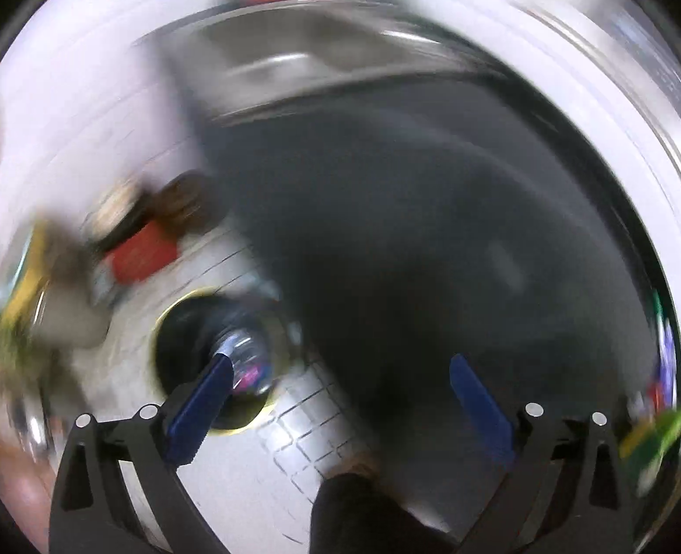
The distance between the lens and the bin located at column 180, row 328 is 18 inches.
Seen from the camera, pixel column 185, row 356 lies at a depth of 19 inches.
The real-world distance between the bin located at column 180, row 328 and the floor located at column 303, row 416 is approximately 22 inches.
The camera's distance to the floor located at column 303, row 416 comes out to 32 inches.
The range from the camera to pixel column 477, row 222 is 8 inches.
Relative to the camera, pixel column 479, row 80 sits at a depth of 13 inches.
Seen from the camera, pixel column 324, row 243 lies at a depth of 7 inches.
